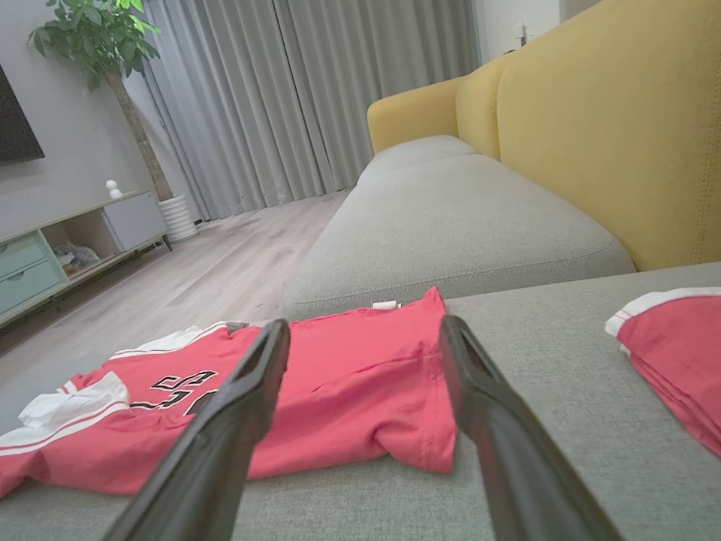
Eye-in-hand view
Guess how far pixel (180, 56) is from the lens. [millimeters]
Approx. 3430 mm.
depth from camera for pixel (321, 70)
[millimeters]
Approx. 3356 mm.
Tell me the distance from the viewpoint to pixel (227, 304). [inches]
Approx. 62.5 in.
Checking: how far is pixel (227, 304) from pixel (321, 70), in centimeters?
Approx. 259.7 cm.
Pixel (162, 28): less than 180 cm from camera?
Nope.
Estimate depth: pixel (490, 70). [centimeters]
Approx. 151.4 cm.
